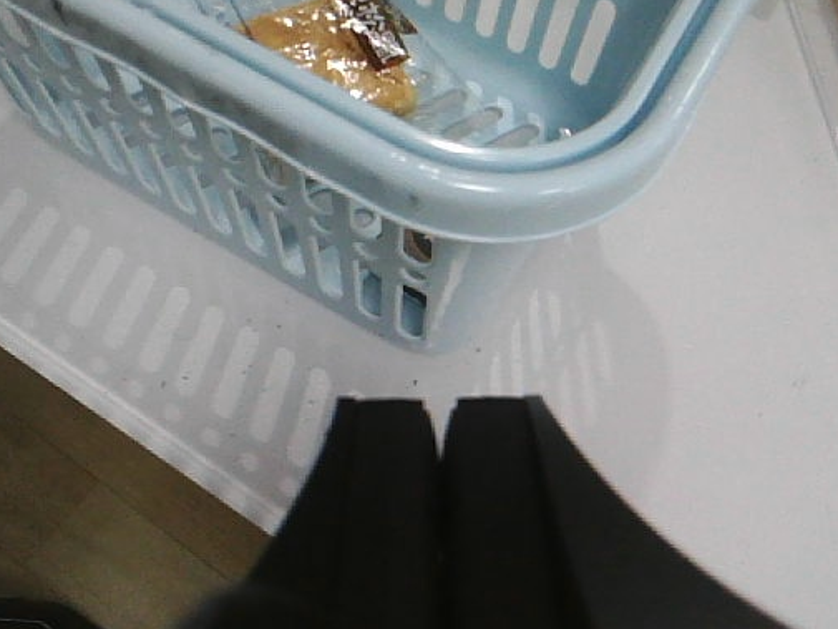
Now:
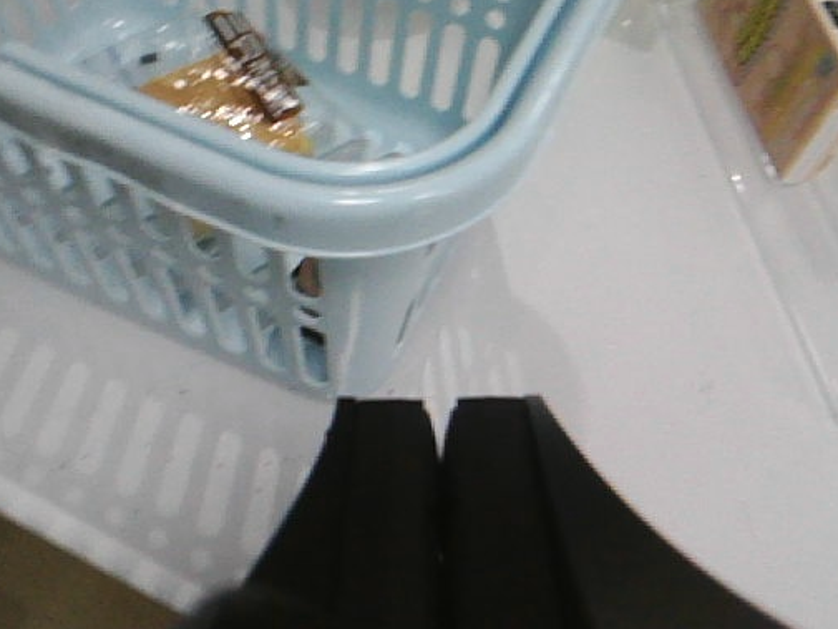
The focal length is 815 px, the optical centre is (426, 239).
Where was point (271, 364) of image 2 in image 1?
[366, 311]
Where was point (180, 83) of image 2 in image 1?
[289, 22]
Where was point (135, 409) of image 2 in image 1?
[228, 338]
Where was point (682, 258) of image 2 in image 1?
[779, 242]
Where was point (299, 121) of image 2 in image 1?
[404, 70]
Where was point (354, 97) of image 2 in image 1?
[456, 45]
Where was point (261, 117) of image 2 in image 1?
[366, 62]
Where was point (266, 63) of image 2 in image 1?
[374, 8]
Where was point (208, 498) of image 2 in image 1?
[291, 432]
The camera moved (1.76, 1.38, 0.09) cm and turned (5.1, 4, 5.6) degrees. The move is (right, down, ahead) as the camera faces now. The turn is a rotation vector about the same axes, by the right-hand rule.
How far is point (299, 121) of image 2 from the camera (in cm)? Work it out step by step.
Same point in image 1: (404, 70)
Lens distortion: small
With the camera's turn undone = (404, 70) rotated by (-5.1, -4, -5.6) degrees = (335, 149)
Disparity in x = 335 - 299 = 36 px
Pixels from centre = 335 - 426 = -91 px
Depth = (focal length * move right - pixels from centre * move ahead) / disparity = (815 * 1.76 - (-91) * 0.09) / 36 = (1434.4 - (-8.19)) / 36 = 1442.59 / 36 = 40.1 cm
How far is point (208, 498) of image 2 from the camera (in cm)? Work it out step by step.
Same point in image 1: (291, 432)
Lens distortion: small
With the camera's turn undone = (291, 432) rotated by (-5.1, -4, -5.6) degrees = (251, 529)
Disparity in x = 251 - 208 = 43 px
Pixels from centre = 251 - 426 = -175 px
Depth = (focal length * move right - pixels from centre * move ahead) / disparity = (815 * 1.76 - (-175) * 0.09) / 43 = (1434.4 - (-15.75)) / 43 = 1450.15 / 43 = 33.7 cm
